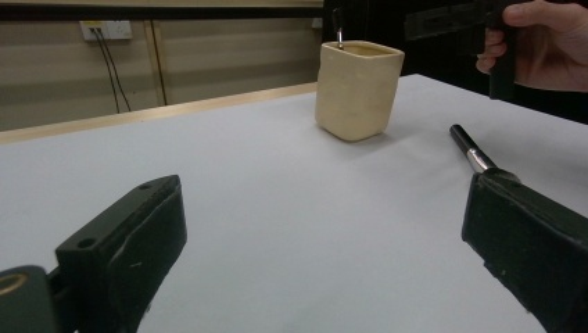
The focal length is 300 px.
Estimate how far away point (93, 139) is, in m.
0.36
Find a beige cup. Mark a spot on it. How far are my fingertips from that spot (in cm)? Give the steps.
Where the fingertips would meet: at (320, 186), depth ≈ 11.4 cm
Beige cup: at (359, 68), depth ≈ 33.2 cm
Ahead = object depth - fingertip depth = 33.2 - 11.4 = 21.8 cm
Right of the fingertips ≈ 6.3 cm
Down from the fingertips ≈ -11.6 cm
Distance = √(ahead² + right² + down²) = √(21.8² + 6.3² + (-11.6)²) = 25.5 cm
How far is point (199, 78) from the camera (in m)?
1.52
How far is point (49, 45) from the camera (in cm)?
111.5
